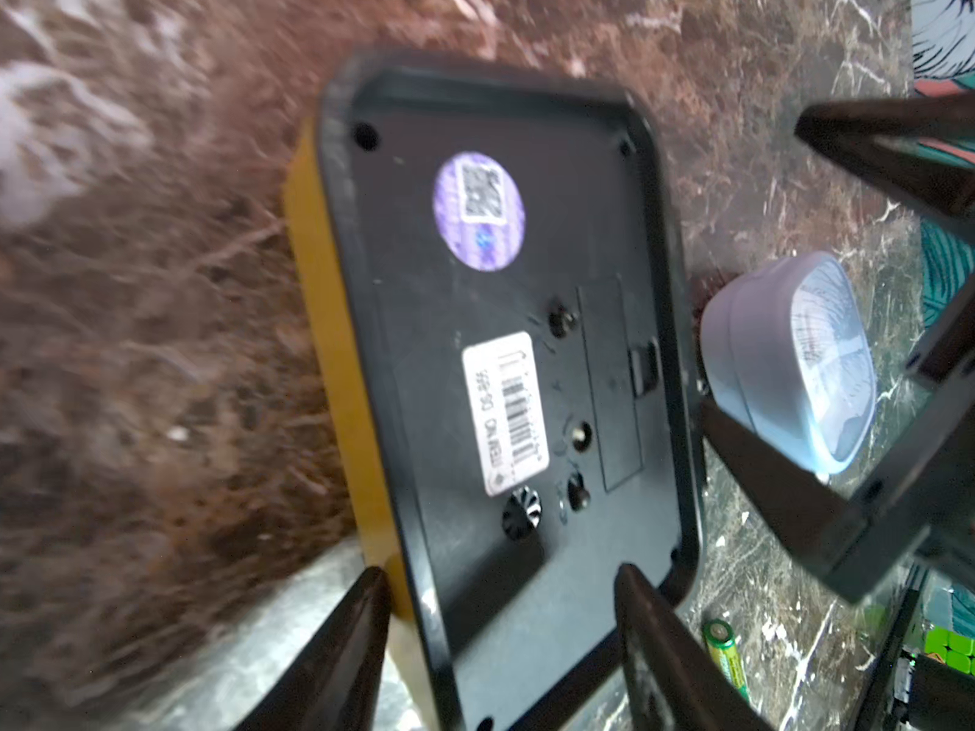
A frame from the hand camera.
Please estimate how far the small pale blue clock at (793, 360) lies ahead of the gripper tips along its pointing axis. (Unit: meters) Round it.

The small pale blue clock at (793, 360): 0.09 meters.

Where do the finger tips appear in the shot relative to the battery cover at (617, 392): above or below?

In the shot, the finger tips are below the battery cover at (617, 392).

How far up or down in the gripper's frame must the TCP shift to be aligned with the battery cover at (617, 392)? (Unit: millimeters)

Shift 26 millimeters up.

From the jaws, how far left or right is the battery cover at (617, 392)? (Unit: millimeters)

34 millimeters to the right, approximately.

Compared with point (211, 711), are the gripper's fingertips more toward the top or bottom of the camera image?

The gripper's fingertips are closer to the top edge than point (211, 711).

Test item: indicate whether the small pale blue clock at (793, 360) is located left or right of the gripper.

Right, that's it.

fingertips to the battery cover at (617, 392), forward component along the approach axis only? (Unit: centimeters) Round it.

The battery cover at (617, 392): 4 centimeters.

